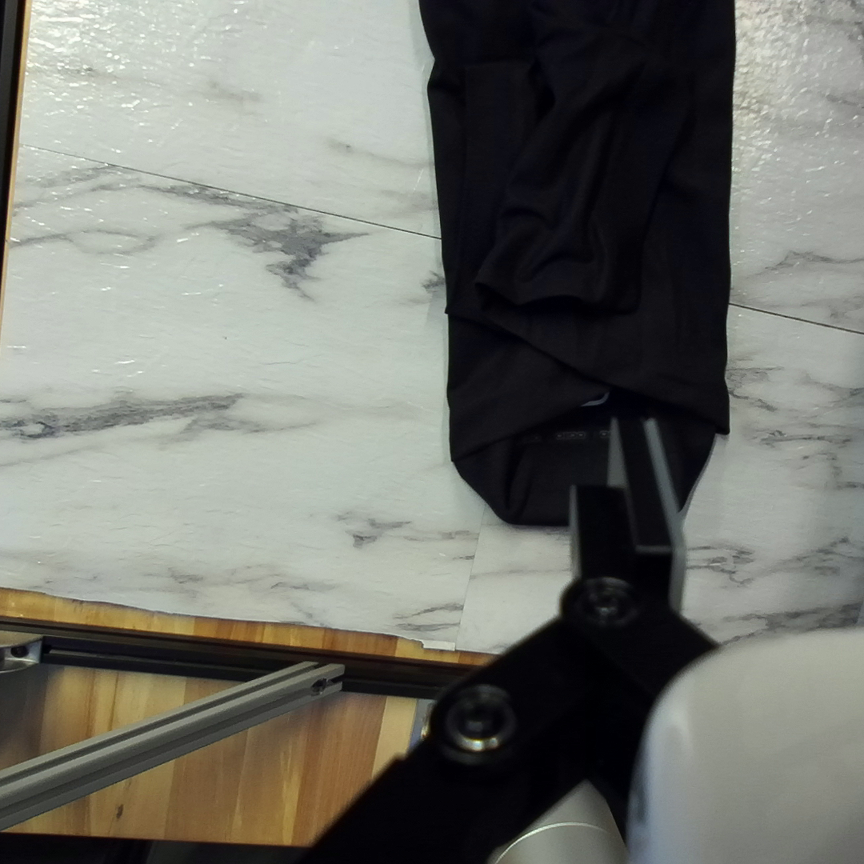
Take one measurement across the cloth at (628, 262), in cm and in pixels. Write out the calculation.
True size ≈ 18.6 cm
Opposite edges: (444, 262), (728, 262)
Size in the image = 728 - 444 = 284 px
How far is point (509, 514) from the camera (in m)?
0.566
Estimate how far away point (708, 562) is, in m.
0.620
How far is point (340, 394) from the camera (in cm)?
54.1
